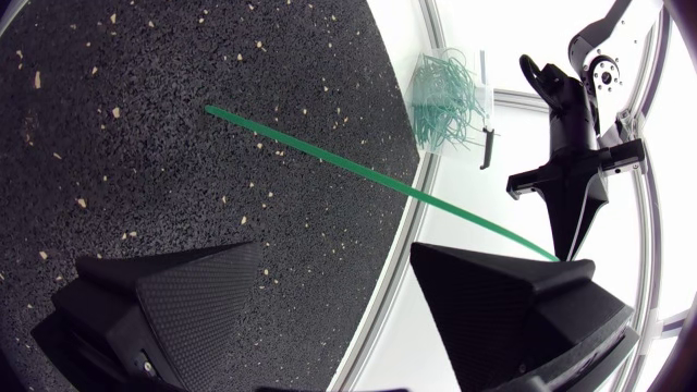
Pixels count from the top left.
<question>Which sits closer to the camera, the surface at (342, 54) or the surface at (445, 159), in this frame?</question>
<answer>the surface at (342, 54)</answer>
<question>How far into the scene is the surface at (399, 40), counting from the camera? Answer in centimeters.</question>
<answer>~41.4 centimeters</answer>
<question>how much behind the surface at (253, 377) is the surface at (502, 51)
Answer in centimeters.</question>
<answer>~33.9 centimeters</answer>
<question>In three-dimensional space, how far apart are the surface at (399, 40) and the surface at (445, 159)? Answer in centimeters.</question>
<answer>~39.3 centimeters</answer>
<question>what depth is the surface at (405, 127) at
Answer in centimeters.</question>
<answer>~45.2 centimeters</answer>
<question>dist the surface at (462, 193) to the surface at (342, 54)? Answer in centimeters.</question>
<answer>~51.5 centimeters</answer>
